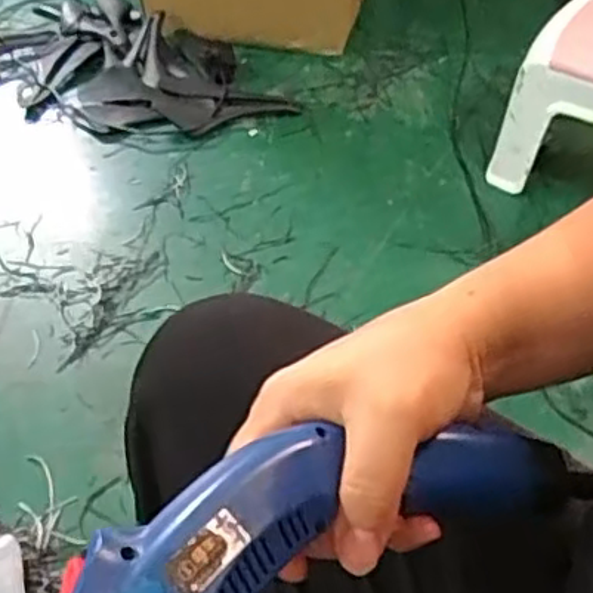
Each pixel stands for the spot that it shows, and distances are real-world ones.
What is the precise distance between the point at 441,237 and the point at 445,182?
4.44 inches

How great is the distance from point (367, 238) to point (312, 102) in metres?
0.329

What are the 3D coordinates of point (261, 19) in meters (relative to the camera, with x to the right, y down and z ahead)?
(-0.062, -0.477, 1.408)

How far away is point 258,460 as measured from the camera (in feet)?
0.956

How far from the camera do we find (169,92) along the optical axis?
1.322 metres

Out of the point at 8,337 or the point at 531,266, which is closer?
the point at 531,266

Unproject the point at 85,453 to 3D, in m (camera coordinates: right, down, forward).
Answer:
(-0.232, 0.171, 0.901)

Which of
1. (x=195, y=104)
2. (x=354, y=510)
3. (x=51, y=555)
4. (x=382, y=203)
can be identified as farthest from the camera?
(x=195, y=104)

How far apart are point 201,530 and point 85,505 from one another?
2.119 feet

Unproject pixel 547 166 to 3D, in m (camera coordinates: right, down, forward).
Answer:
(0.349, -0.182, 1.163)

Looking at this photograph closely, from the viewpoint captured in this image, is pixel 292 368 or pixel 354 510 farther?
pixel 292 368

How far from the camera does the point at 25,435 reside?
0.919m

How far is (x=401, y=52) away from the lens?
4.675 feet

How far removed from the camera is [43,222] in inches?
45.42

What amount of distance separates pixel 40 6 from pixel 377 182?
31.93 inches

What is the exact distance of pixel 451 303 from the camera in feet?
1.130

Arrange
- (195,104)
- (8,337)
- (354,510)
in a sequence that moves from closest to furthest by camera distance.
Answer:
(354,510)
(8,337)
(195,104)

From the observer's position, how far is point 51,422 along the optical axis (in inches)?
36.50

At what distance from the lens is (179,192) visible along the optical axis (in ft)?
3.882

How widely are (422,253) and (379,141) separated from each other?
0.239 meters

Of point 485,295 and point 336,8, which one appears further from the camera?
point 336,8

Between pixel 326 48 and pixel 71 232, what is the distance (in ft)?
2.062

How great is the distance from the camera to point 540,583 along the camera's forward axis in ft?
1.200
